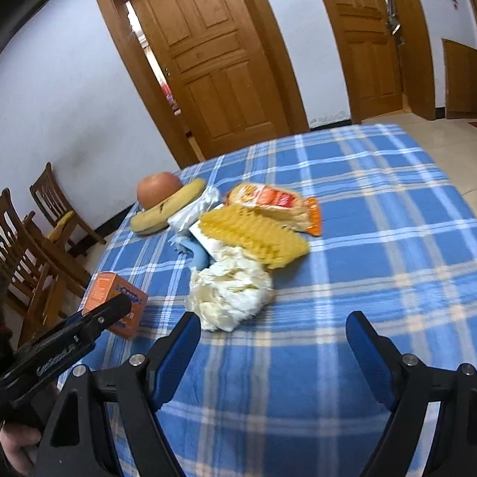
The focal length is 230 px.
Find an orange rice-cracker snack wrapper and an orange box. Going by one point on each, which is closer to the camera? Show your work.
Orange rice-cracker snack wrapper: pixel (297, 212), depth: about 21.1 cm
Orange box: pixel (107, 285), depth: about 15.8 cm
Depths: 15.8 < 21.1
Closer: orange box
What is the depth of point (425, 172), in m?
0.219
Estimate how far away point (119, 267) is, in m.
0.285
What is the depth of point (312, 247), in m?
0.204
